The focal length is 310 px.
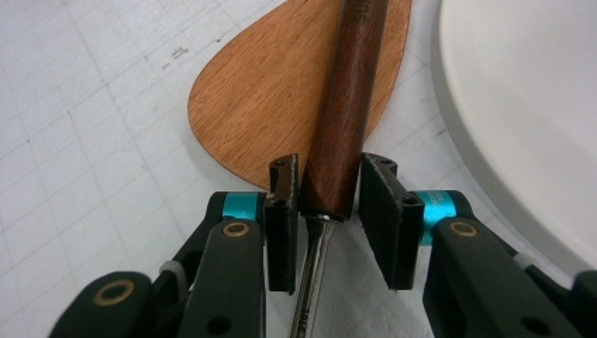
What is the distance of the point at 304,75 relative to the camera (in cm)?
12.2

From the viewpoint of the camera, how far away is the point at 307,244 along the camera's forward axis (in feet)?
0.292

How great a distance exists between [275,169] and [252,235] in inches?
0.99

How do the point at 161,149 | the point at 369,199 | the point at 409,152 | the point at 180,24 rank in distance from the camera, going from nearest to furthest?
1. the point at 369,199
2. the point at 409,152
3. the point at 161,149
4. the point at 180,24

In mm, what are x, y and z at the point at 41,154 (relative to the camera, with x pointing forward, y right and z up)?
(148, -126, 7)

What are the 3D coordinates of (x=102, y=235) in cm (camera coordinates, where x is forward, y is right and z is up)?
(12.6, -8.2, -2.8)

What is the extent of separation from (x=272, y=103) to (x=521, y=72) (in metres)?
0.086

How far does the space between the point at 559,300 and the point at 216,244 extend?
6.6cm

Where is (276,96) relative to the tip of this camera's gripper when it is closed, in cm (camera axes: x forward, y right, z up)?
(0.9, -1.8, 3.7)

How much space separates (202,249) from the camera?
71 mm

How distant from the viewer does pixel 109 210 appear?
12.9 cm

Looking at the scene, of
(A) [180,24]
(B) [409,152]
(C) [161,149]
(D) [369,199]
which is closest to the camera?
(D) [369,199]

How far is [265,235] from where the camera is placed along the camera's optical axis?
7.3 cm

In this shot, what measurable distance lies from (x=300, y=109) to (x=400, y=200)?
61 mm

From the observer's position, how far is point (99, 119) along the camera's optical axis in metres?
0.148

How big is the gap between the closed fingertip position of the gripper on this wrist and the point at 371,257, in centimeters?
2.8

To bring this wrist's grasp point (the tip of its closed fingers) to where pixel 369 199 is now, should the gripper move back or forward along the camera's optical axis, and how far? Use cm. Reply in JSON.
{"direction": "back", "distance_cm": 2.6}

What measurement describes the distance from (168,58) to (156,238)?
3.52 inches

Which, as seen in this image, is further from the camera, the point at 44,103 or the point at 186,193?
the point at 44,103

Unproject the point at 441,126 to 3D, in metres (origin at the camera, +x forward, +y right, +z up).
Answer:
(0.111, 0.052, 0.016)

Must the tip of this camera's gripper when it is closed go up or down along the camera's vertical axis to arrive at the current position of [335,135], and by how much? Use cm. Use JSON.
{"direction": "up", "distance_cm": 1.8}

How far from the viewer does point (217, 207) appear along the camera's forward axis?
79mm

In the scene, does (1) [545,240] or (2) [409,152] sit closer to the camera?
(1) [545,240]

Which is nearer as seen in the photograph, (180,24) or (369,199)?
(369,199)

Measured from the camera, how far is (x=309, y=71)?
0.122 m

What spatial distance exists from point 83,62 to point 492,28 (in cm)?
19.4

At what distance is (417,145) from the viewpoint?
4.34 inches
